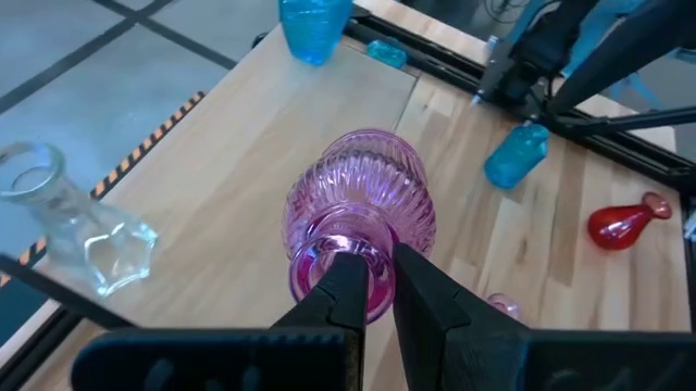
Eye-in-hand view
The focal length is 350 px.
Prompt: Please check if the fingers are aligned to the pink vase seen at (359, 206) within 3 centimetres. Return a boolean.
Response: True

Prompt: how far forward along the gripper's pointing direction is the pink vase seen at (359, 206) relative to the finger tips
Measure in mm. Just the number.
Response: 14

